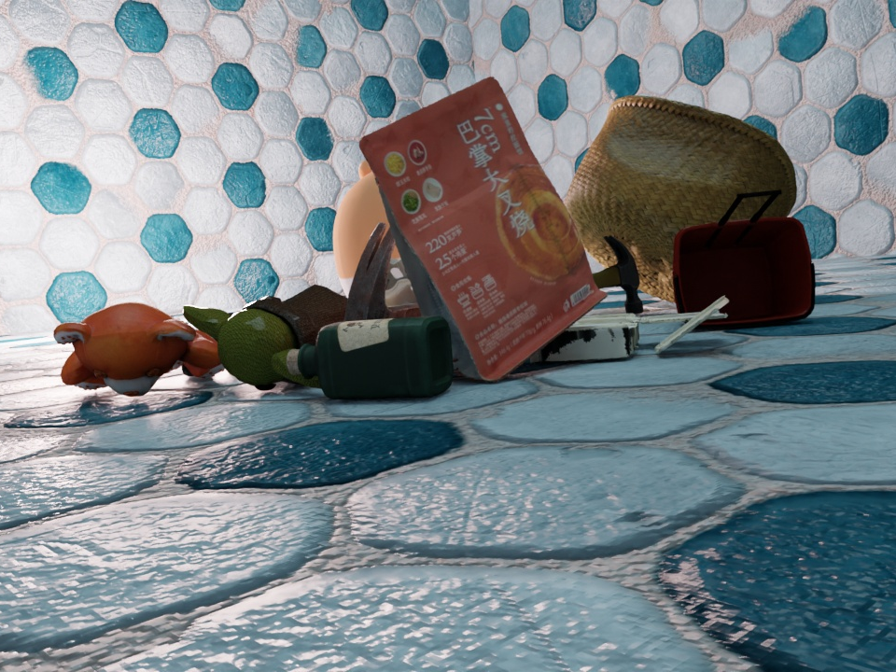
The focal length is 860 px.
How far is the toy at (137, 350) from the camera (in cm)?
84.6
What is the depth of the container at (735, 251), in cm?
94.3
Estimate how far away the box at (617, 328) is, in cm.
82.4
